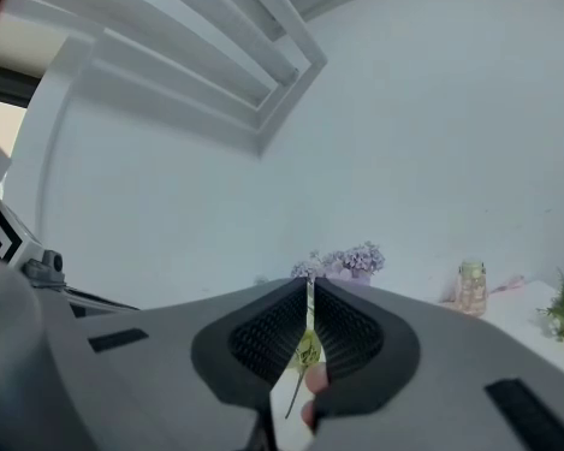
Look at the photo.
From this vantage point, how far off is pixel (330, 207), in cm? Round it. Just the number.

79

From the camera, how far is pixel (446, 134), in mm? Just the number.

459

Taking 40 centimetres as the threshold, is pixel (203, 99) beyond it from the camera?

yes

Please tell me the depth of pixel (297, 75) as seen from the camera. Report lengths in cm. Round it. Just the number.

85

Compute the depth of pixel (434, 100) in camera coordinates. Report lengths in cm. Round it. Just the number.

46

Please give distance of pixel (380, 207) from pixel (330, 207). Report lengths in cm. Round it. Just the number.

22

